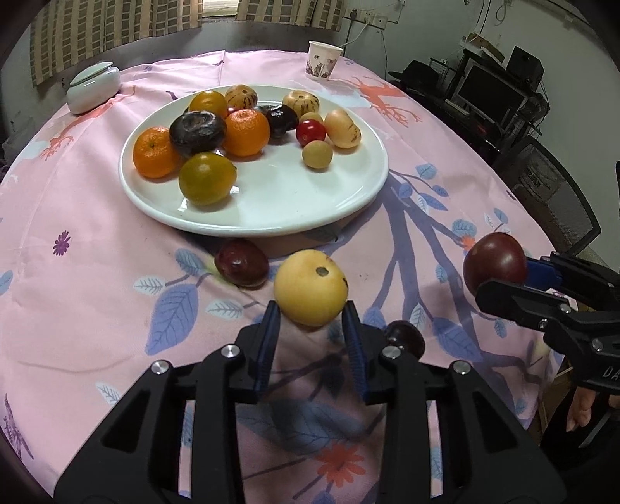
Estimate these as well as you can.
Query: Determine the distance from the paper cup located at (324,60) to the small dark fruit located at (405,336). Give it in centimeters.
Result: 49.3
Query: nearer the camera? the paper cup located at (324,60) or the small dark fruit located at (405,336)
Result: small dark fruit
Query: Checking: how far is the dark red plum located at (241,263) from my camera right now? Give it in centimeters.
Result: 12.9
Query: How far apart, point to point, are the surface at (394,307) and the dark red plum located at (241,263)? Give it in centimeters.
Result: 10.5
Query: quick q: the surface at (231,306) farther from cam than the surface at (169,106)? (yes/no)
Result: No.
Query: What's the spatial distance between the surface at (239,186) and the surface at (231,306)? Give it in centimeters.
Result: 9.9
Query: depth of the surface at (394,307)
Give it in centimeters.
Result: 15.4
